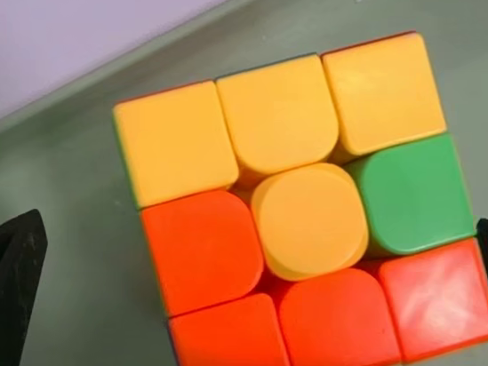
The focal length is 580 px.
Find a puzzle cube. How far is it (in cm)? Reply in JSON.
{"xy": [332, 322], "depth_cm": 9.8}
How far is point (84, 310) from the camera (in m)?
0.15
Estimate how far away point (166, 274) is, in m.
0.10
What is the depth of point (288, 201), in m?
0.10
